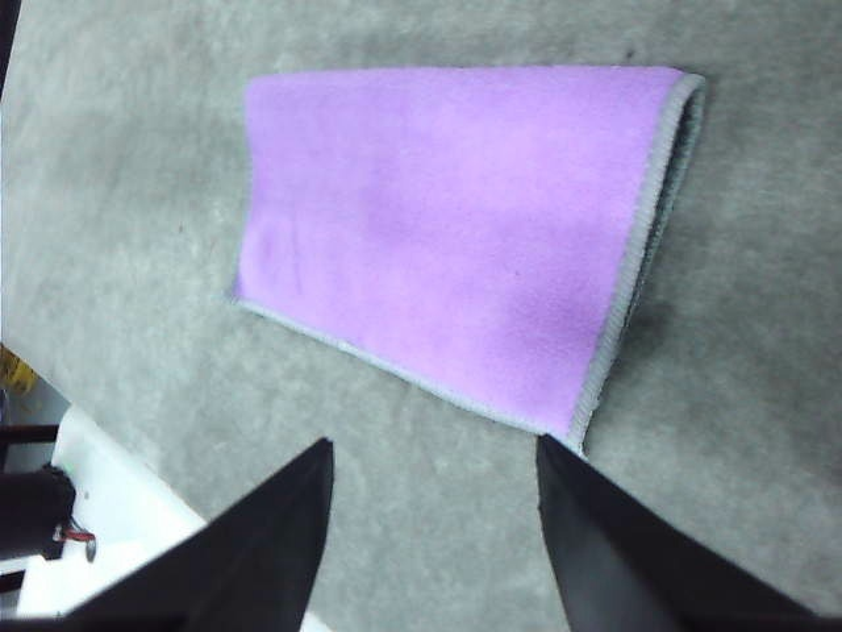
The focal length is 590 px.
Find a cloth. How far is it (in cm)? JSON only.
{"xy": [454, 224], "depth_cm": 24.4}
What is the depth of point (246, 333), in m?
0.335
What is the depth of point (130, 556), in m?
0.389
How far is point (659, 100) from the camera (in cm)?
18.4
